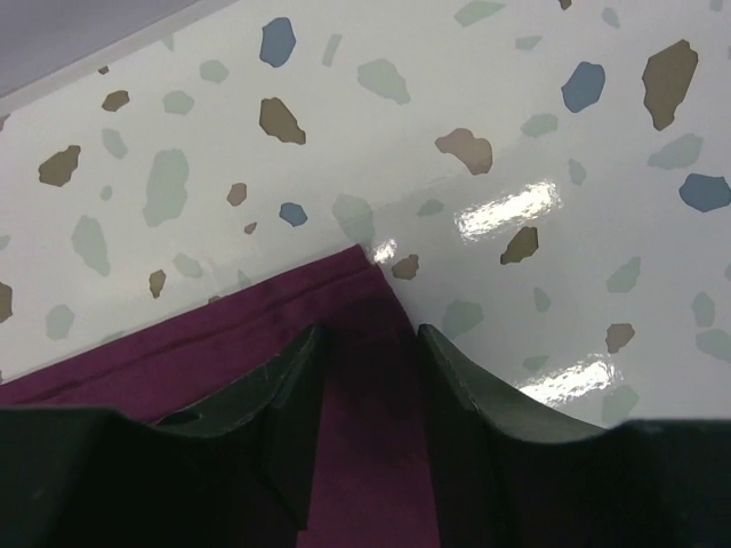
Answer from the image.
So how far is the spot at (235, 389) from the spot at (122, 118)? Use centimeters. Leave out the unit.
12.0
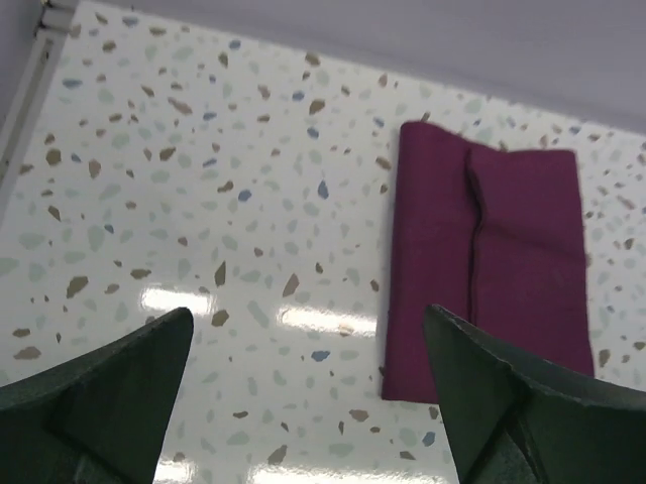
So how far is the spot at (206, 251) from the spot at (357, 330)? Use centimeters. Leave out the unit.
18.1
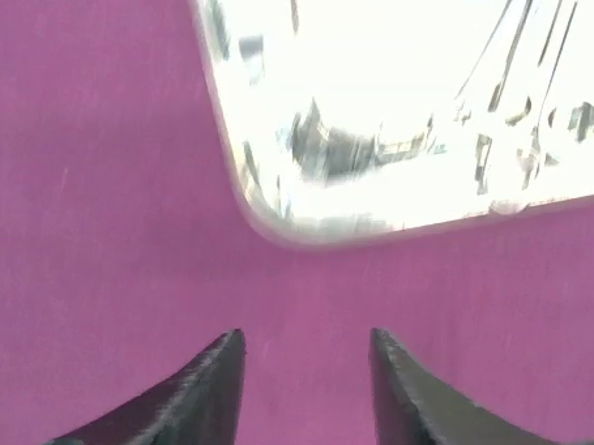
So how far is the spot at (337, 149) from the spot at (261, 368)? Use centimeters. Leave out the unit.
10.8
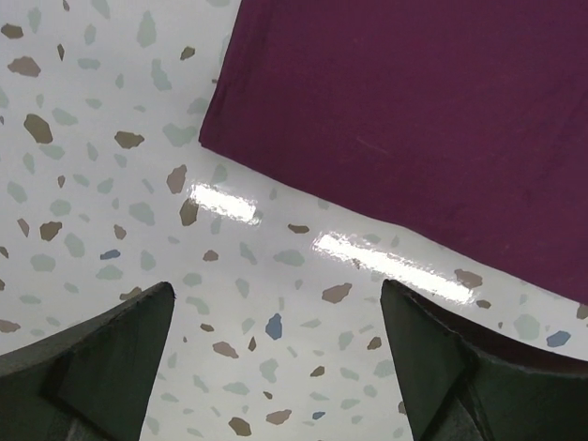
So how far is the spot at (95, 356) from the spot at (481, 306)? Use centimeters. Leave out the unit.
24.1
